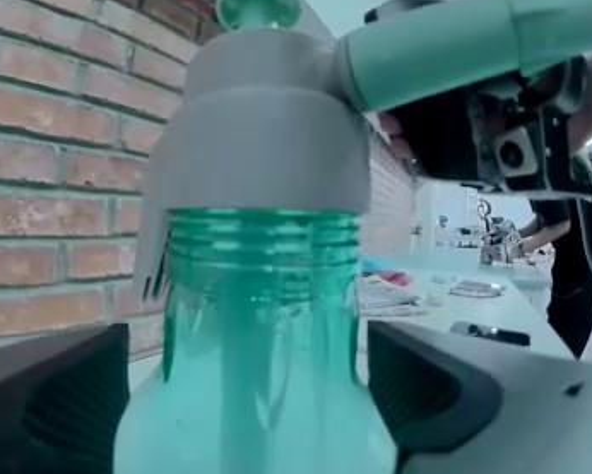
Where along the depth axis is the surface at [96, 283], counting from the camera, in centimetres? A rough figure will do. About 27cm.
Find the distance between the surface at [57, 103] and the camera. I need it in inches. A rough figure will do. Approximately 8in.
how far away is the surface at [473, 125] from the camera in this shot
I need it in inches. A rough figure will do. 6in from the camera.
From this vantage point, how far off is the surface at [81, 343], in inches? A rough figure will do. I'd say 3in.
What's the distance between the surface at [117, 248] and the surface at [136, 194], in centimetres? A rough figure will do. I'd say 8cm.
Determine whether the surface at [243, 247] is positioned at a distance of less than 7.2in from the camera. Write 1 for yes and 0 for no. 1
